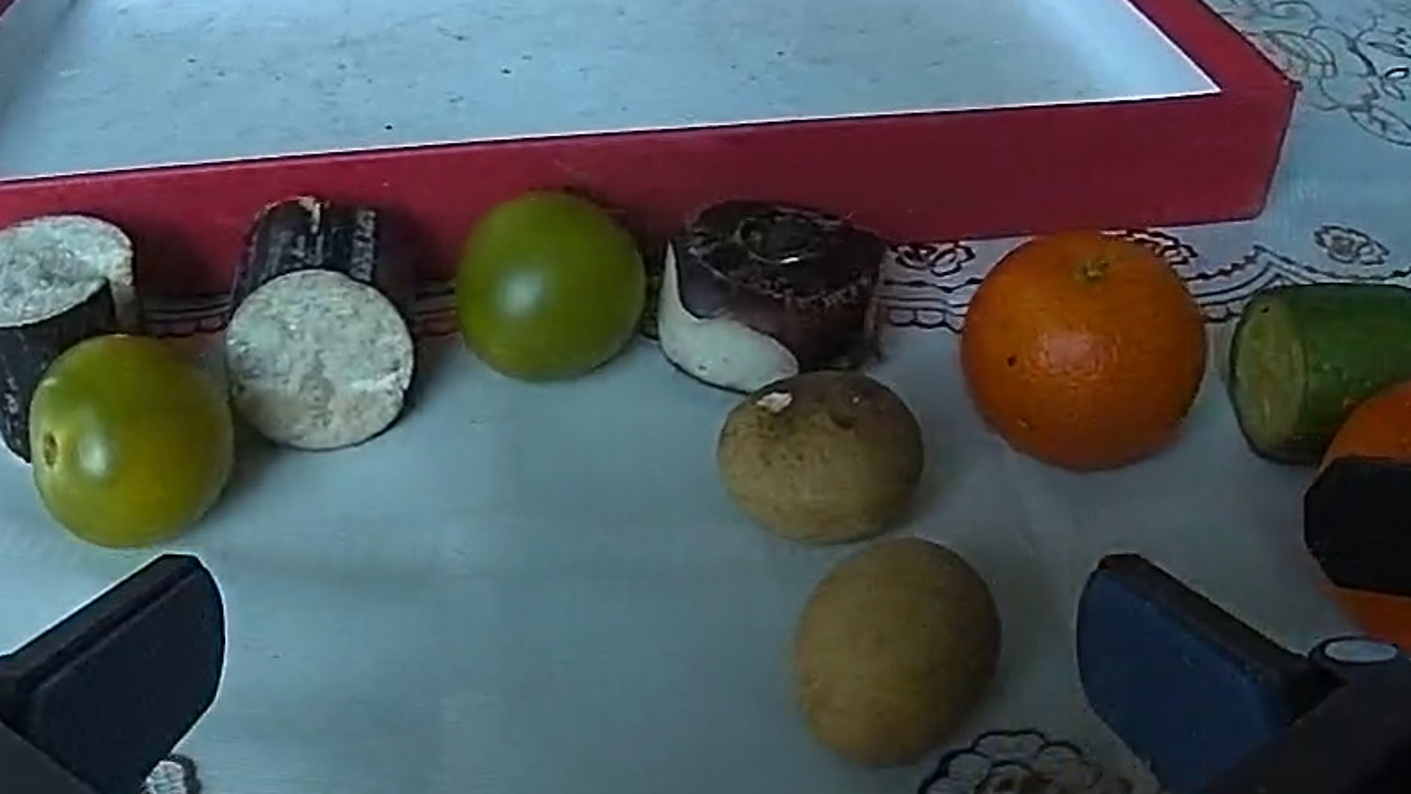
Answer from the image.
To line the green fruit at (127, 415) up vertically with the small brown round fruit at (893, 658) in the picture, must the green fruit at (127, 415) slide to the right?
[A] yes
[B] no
A
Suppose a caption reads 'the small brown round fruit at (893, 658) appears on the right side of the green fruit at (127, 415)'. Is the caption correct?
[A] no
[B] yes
B
